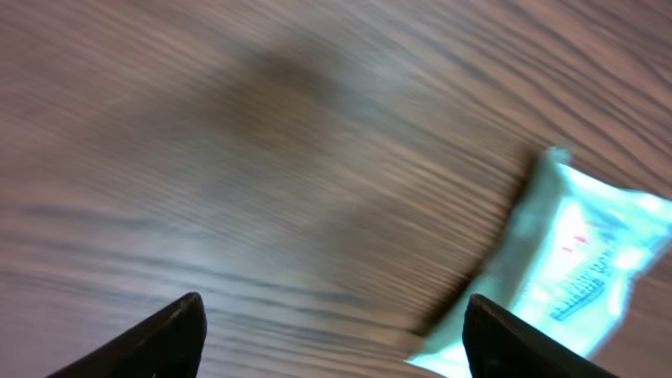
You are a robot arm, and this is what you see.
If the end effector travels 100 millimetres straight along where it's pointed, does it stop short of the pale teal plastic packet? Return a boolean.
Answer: False
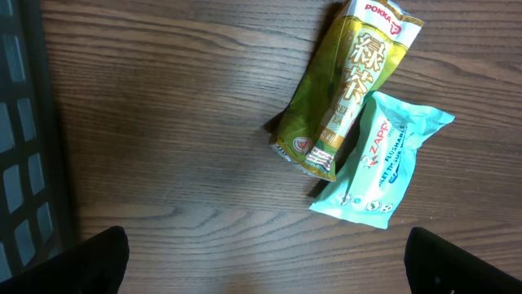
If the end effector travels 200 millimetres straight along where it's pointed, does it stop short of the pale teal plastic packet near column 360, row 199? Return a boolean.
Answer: False
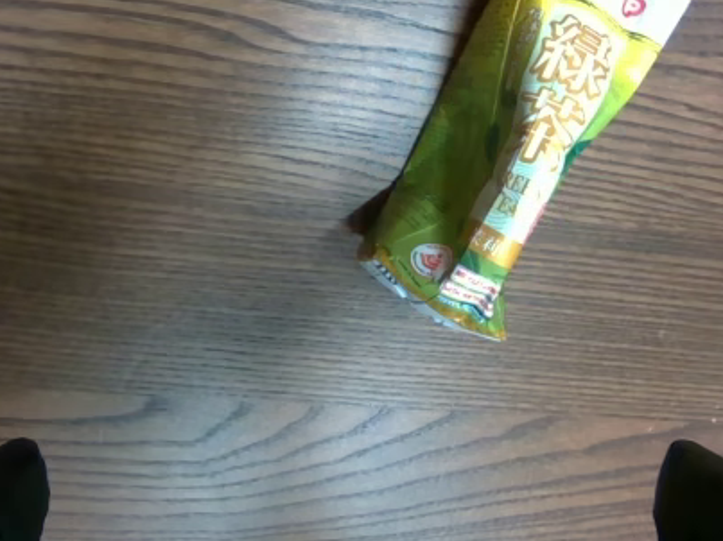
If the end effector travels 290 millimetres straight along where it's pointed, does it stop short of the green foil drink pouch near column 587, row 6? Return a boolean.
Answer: False
